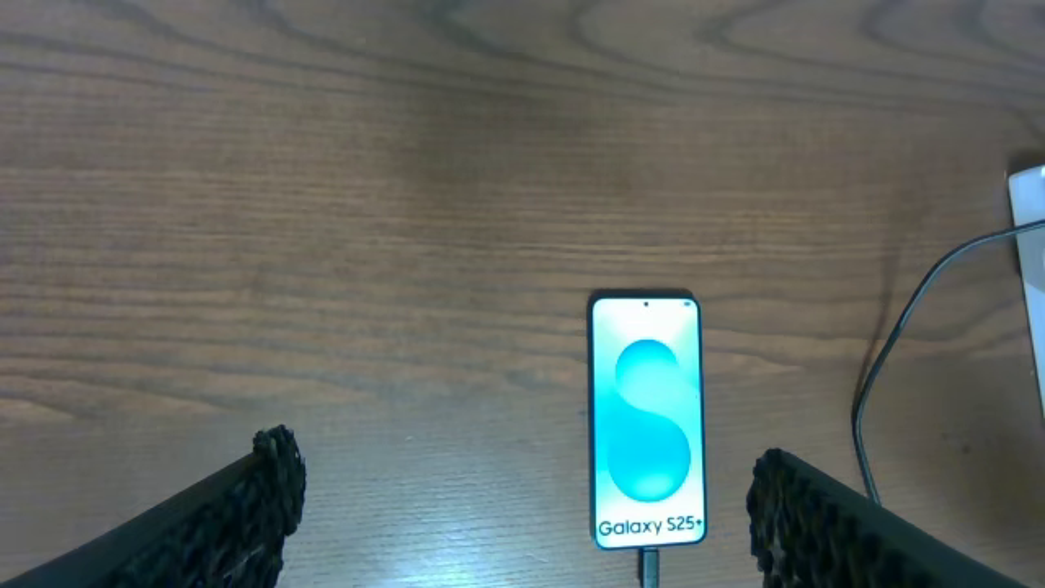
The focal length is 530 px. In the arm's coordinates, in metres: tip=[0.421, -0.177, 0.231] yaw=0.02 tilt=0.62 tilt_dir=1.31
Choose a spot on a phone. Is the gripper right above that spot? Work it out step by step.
Phone: at (644, 320)
Where the gripper would land: (448, 399)
Offset right in the picture ≈ 0.123 m
Offset up in the picture ≈ 0.051 m
Picture right, in the arm's axes = (cos(yaw), sin(yaw)) = (cos(0.02), sin(0.02)) = (1.000, 0.020)
Picture up, in the arm's axes = (-sin(yaw), cos(yaw)) = (-0.020, 1.000)
Move = offset right × picture right + offset up × picture up = 0.123 × (1.000, 0.020) + 0.051 × (-0.020, 1.000) = (0.122, 0.053) m
New position = tip + move = (0.421, -0.177) + (0.122, 0.053) = (0.543, -0.124) m
Length of the move = √(0.122² + 0.053²) = 0.133 m
Lined up (within 0.02 m)? 0.133 ≥ 0.02, so no
